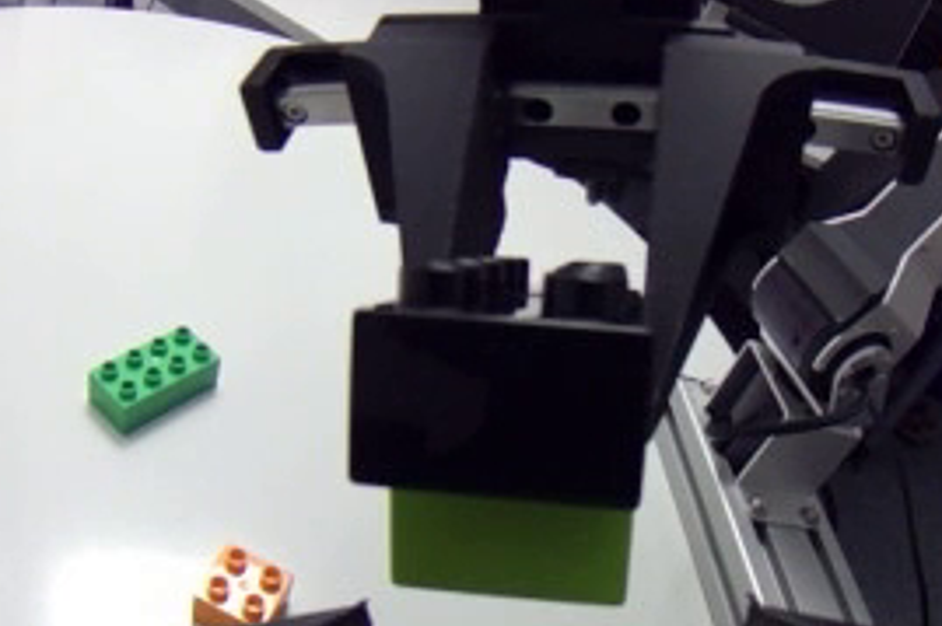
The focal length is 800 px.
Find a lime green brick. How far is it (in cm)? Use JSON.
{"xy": [506, 547], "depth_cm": 9.4}
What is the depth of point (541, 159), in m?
0.186
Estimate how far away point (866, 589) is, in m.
1.677
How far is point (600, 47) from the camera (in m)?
0.161
